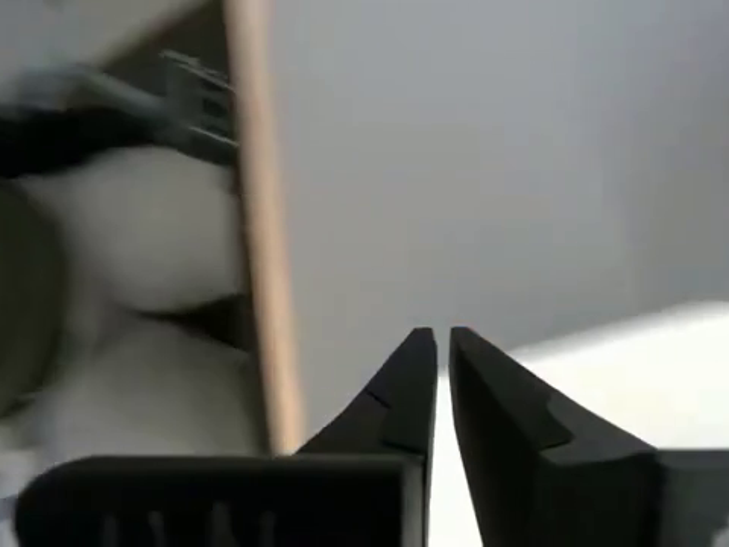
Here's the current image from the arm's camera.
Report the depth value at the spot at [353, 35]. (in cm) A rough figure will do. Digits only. 32
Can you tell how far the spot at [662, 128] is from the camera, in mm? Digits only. 220
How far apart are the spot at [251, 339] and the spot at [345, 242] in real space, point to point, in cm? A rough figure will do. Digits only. 9
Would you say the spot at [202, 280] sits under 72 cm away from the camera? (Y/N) Y
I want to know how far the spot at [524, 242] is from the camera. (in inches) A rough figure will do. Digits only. 10
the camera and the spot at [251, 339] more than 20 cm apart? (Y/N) Y
